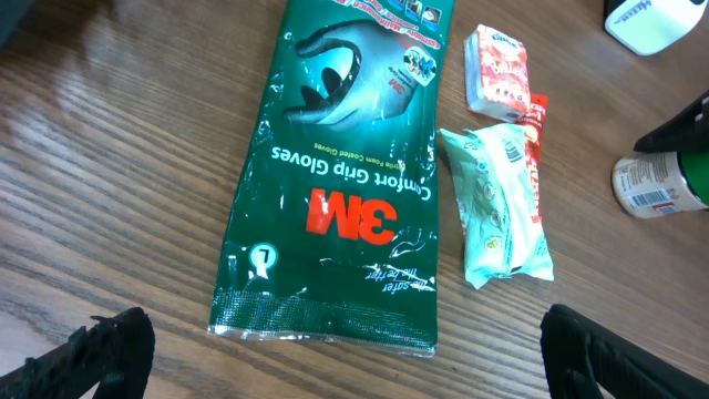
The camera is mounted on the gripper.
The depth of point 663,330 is 13.4 in.
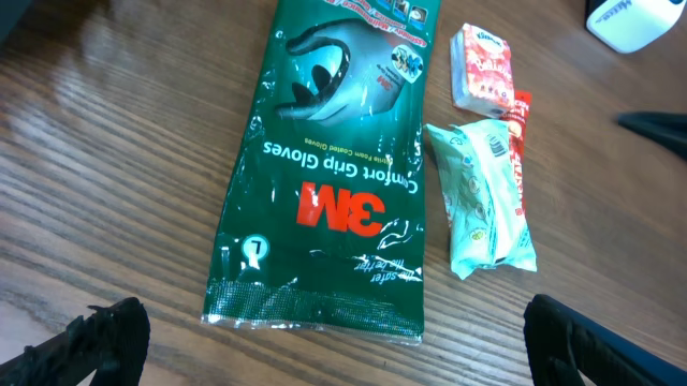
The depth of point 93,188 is 7.6 in.
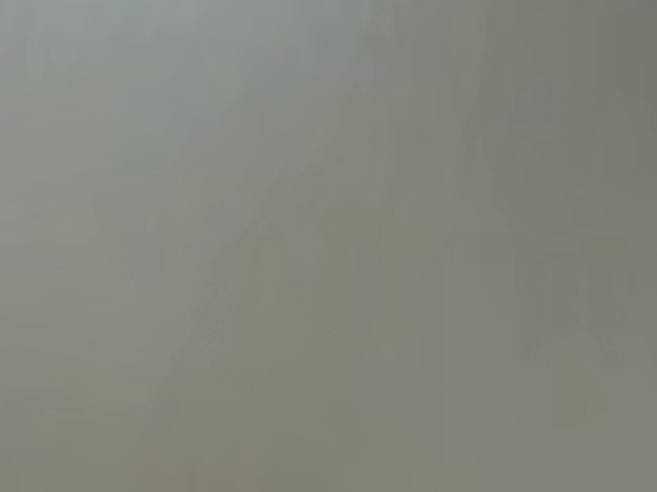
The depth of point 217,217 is 30.1 in.
